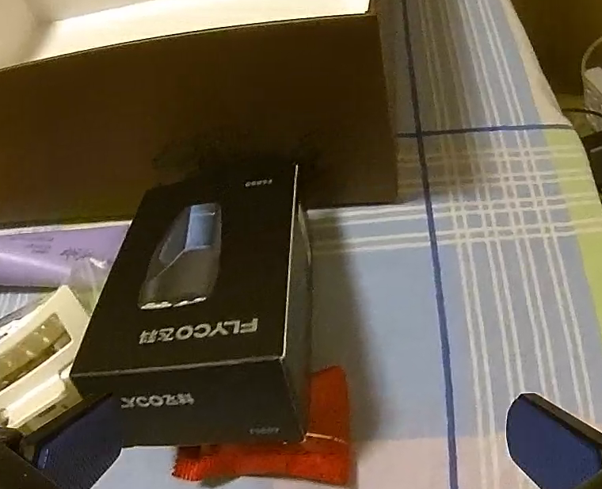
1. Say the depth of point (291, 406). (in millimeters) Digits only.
197
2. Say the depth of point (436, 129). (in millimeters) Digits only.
334
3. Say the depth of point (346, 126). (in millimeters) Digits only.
264
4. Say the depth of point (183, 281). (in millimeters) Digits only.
226
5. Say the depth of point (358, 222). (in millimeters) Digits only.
308
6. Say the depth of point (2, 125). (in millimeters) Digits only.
280
